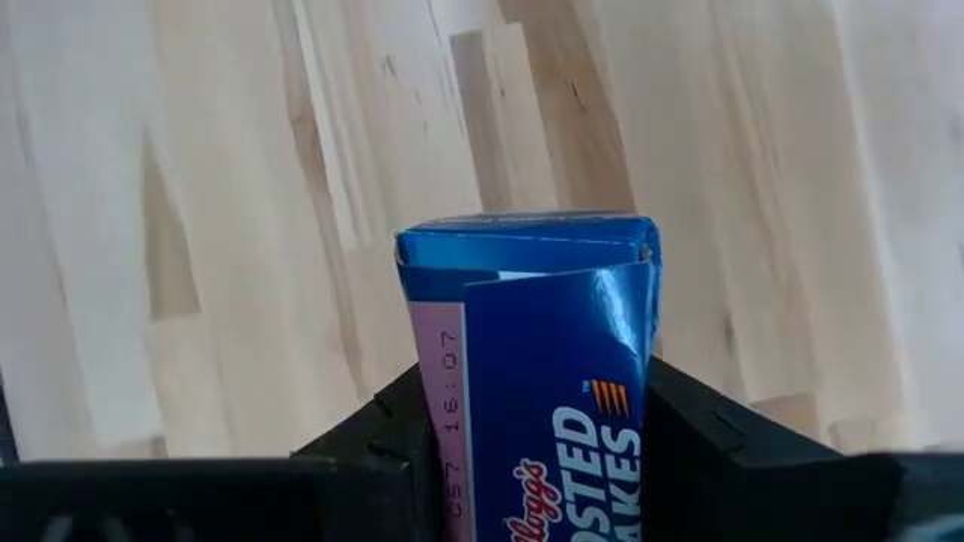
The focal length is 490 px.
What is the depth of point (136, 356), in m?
0.298
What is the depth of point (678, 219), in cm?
28.7
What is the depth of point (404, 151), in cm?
29.2
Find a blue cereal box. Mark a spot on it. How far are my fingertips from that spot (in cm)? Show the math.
Where the fingertips would meet: at (538, 354), depth: about 10.9 cm
Blue cereal box: at (530, 285), depth: about 6.4 cm
Forward = object depth - fingertip depth = 6.4 - 10.9 = -4.5 cm
Right of the fingertips: about -0.5 cm
Down from the fingertips: about -1.7 cm
Straight-line distance = sqrt(forward^2 + right^2 + down^2) = sqrt((-4.5)^2 + (-0.5)^2 + (-1.7)^2) = 4.8 cm
